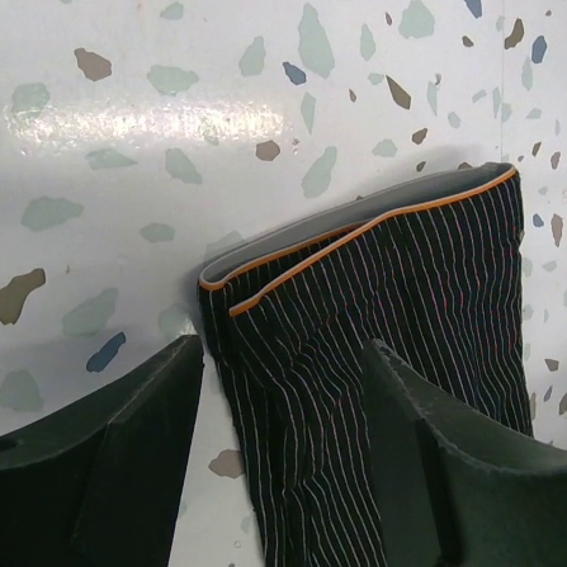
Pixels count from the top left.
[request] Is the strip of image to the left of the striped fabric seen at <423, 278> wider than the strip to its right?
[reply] yes
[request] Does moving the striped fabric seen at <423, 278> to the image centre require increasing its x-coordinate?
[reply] no
